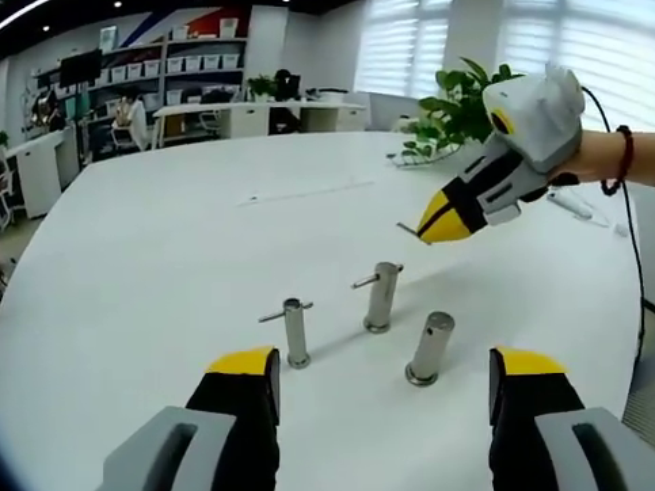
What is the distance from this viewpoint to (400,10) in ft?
9.372

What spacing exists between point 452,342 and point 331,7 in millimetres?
6051

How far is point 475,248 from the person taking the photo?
38.3 cm

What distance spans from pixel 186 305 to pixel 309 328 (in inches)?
5.04

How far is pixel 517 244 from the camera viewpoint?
39.9cm

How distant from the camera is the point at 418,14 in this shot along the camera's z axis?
2.631 meters

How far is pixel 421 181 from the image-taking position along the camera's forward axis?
2.141 ft

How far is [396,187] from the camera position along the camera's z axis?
0.593 meters

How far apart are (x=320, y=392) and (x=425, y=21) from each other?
12.759ft

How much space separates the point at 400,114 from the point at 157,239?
1.680 meters

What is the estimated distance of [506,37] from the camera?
1.746 meters

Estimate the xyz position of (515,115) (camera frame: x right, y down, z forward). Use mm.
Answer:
(129, -91, 154)

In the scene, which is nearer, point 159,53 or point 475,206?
point 475,206

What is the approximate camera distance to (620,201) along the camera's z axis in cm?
76.6

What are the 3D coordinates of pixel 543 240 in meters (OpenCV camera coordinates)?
(0.389, -0.003, 0.416)

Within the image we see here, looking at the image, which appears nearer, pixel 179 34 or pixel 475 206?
pixel 475 206

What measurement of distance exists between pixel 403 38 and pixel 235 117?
2.401m

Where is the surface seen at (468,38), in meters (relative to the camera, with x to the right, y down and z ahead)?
(1.348, -2.120, 2.101)

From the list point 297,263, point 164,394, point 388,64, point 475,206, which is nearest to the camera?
point 164,394

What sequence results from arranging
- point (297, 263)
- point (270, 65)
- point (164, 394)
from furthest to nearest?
point (270, 65), point (297, 263), point (164, 394)

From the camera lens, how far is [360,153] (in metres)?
0.852

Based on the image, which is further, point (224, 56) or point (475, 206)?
point (224, 56)

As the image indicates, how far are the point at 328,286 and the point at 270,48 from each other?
18.212 feet
